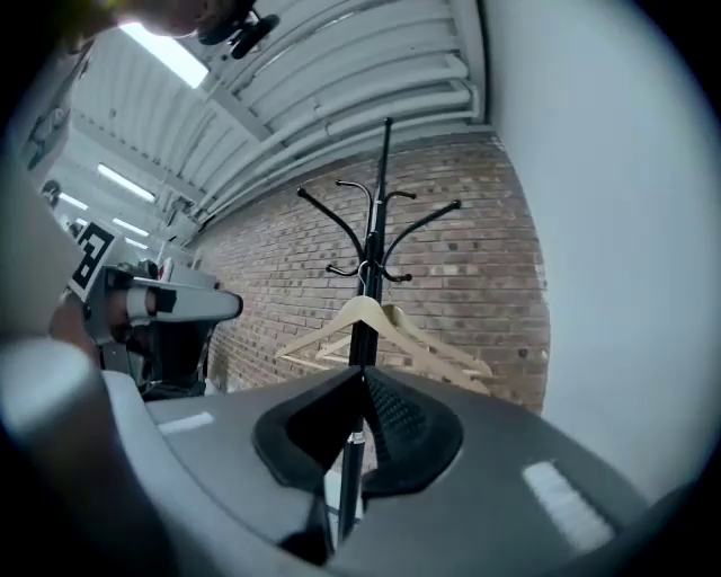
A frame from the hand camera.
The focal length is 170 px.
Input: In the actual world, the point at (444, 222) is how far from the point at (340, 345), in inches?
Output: The distance is about 28.2 inches.
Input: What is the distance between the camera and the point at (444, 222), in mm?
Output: Maybe 747 millimeters.
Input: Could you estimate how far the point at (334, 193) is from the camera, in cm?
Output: Roughly 111.5 centimeters.
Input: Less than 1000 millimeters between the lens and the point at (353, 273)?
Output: Yes
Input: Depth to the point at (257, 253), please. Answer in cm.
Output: The point at (257, 253) sits about 133.3 centimeters away.
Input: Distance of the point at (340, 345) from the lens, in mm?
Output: Estimated at 435 millimeters.
